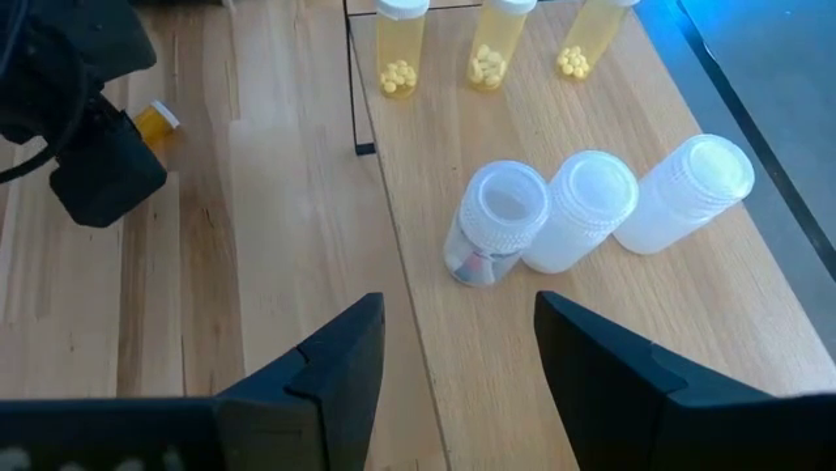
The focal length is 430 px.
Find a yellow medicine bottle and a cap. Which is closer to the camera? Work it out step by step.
Yellow medicine bottle: pixel (396, 43), depth ≈ 21.2 cm
Cap: pixel (506, 204), depth ≈ 15.3 cm
Depths: 15.3 < 21.2
Closer: cap
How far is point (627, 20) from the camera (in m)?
0.291
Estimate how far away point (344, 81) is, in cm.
42.9
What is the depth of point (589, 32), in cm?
23.5
